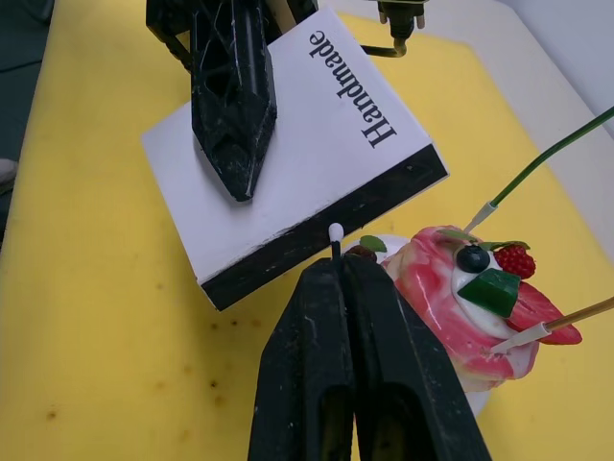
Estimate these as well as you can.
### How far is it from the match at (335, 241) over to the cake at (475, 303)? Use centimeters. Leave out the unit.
10.1

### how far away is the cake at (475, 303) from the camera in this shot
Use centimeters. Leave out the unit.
17.4

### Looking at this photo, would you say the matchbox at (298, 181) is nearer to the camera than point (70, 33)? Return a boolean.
True

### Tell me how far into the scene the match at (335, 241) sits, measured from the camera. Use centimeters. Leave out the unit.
10.8

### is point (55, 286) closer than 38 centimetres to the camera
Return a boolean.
True

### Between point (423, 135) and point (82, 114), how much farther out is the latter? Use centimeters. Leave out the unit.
11.5

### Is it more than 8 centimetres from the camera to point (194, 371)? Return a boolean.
True

